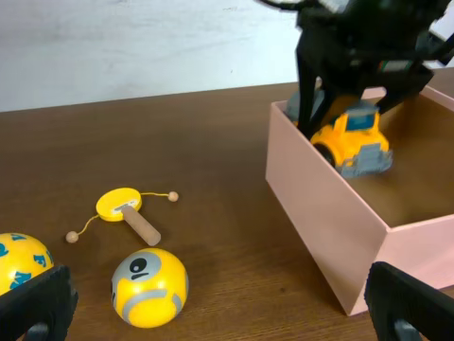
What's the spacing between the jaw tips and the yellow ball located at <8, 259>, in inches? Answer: About 8.1 in
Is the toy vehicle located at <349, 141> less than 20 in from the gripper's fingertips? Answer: Yes
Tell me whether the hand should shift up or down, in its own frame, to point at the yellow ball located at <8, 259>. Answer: Down
